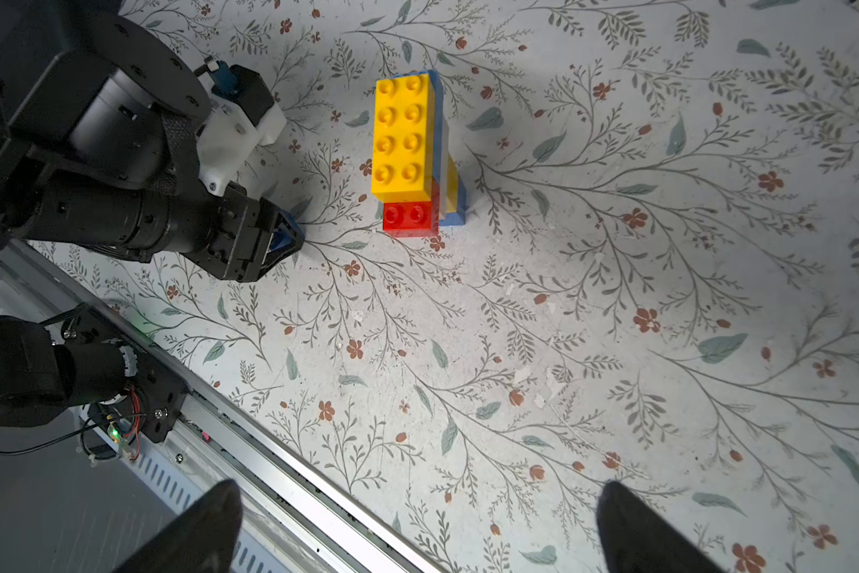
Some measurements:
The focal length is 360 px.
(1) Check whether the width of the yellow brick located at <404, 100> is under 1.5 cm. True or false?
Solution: False
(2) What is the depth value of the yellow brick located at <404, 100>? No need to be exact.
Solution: ~21 cm
